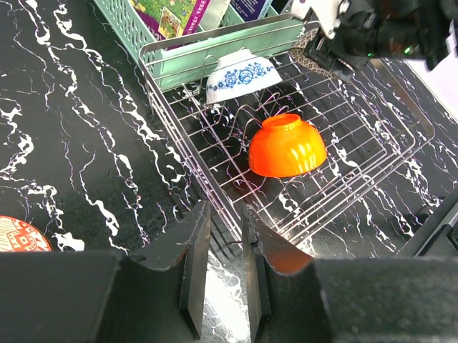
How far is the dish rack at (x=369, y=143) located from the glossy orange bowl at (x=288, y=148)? about 30.3 centimeters
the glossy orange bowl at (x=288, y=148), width about 10.1 centimeters
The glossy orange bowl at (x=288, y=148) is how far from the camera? about 36.0 centimeters
